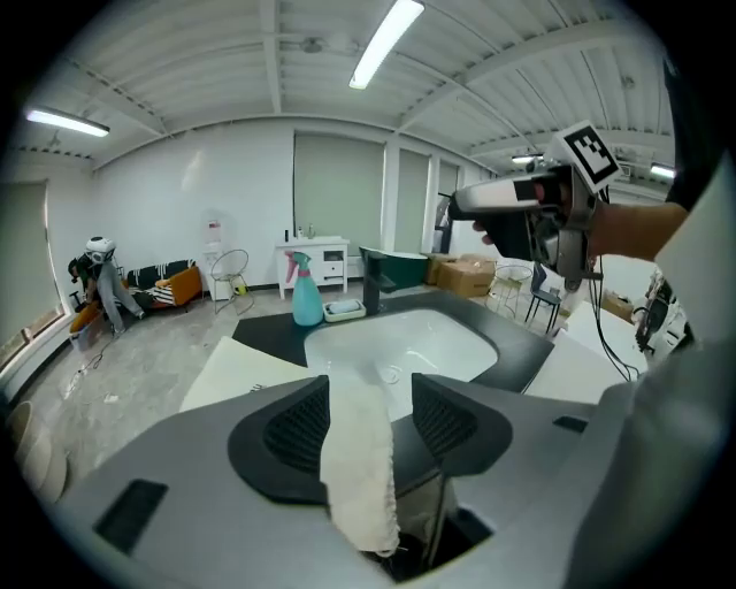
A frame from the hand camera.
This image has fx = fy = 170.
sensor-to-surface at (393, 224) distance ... 3.00 metres.
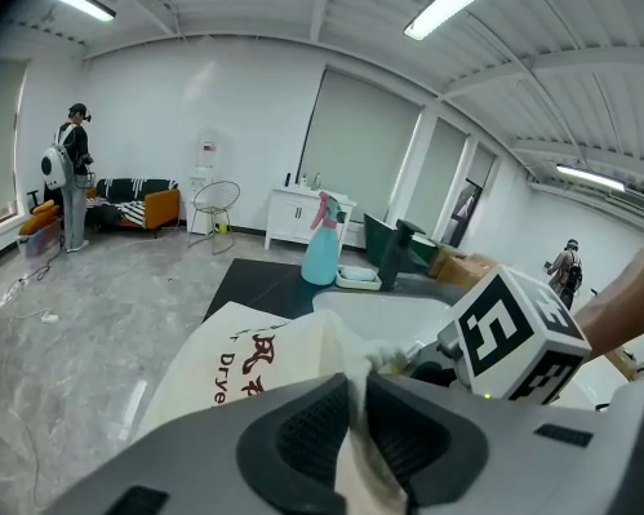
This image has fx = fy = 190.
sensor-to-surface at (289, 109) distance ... 2.25 metres.
